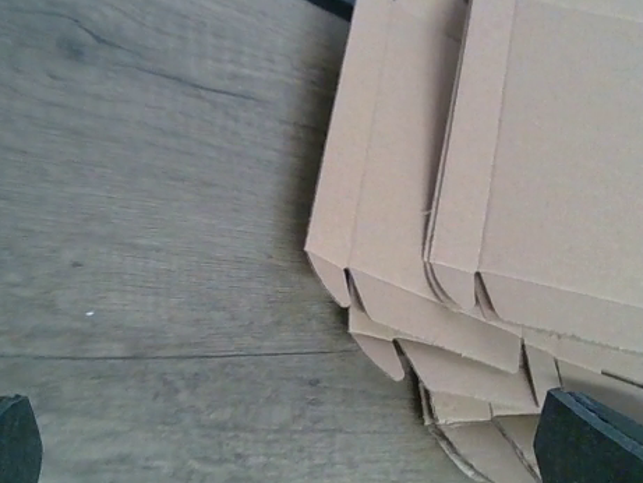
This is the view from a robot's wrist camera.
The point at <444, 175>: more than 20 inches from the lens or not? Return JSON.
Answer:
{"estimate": false}
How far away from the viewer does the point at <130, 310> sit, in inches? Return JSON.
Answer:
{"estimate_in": 8.7}
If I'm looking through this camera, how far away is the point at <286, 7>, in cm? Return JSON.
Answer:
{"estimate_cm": 33.5}
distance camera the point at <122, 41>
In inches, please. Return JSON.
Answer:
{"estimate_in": 10.0}
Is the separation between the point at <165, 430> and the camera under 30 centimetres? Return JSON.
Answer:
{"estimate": true}
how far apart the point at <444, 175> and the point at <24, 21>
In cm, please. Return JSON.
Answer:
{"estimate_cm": 22.6}
